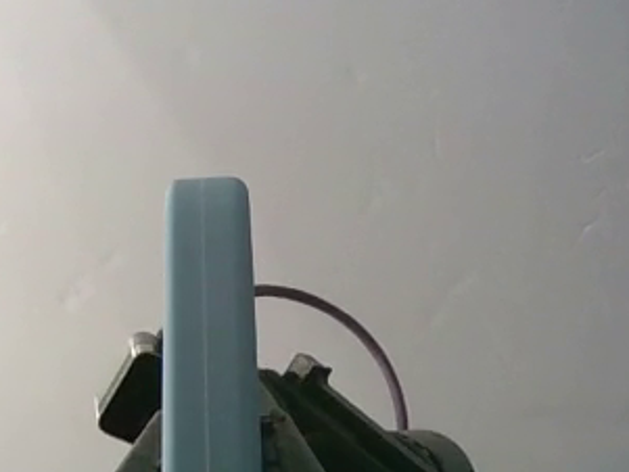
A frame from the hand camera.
Q: Check whether the distance from the camera to the spot at pixel (x=86, y=466) is below 2000 millimeters. Reply YES or NO.
A: YES.
Q: Report the depth value at the spot at pixel (x=485, y=470).
A: 785 millimeters.
Q: Depth of the spot at pixel (x=594, y=241) from the viewer?
A: 740 millimeters.
